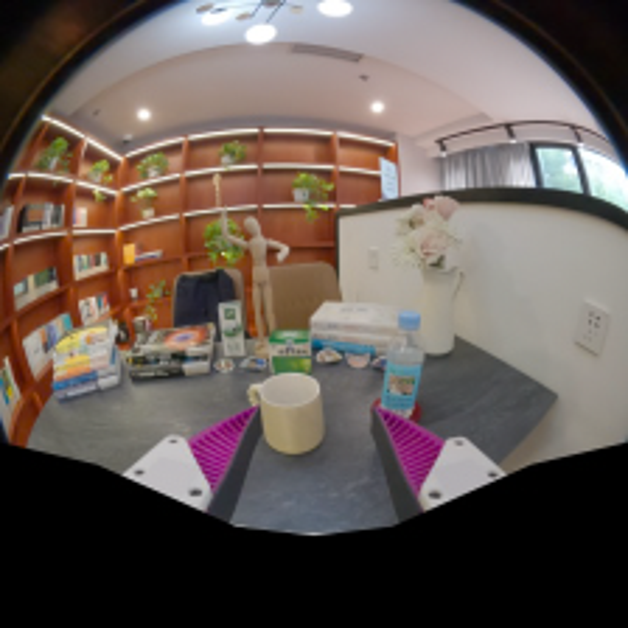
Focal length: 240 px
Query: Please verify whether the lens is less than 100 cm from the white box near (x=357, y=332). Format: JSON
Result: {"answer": true}
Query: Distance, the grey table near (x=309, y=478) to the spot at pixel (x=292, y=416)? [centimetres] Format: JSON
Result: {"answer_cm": 9}
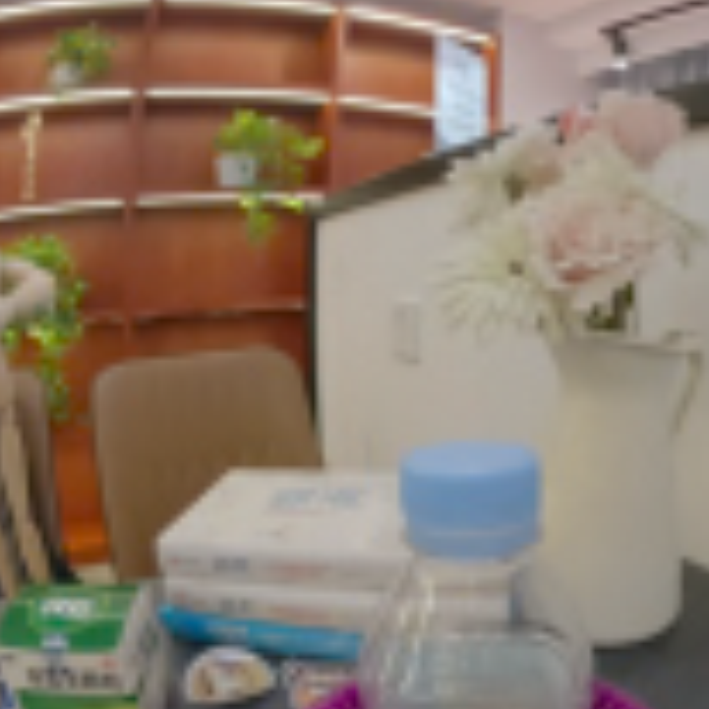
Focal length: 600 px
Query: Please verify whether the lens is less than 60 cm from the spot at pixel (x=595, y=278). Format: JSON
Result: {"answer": true}
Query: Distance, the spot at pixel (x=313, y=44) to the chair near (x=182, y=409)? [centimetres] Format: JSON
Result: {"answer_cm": 203}
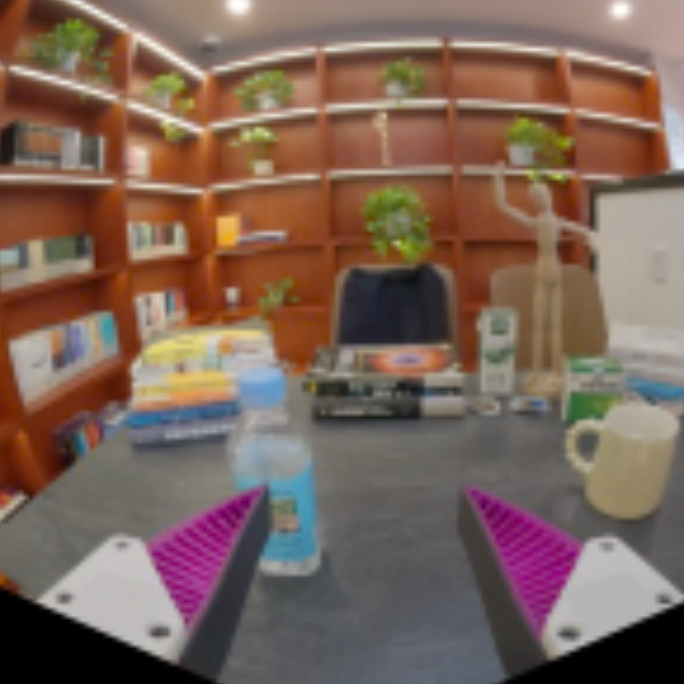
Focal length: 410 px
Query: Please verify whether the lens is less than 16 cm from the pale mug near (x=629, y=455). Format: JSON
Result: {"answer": false}
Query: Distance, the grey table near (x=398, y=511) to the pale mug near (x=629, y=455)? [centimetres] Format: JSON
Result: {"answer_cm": 22}
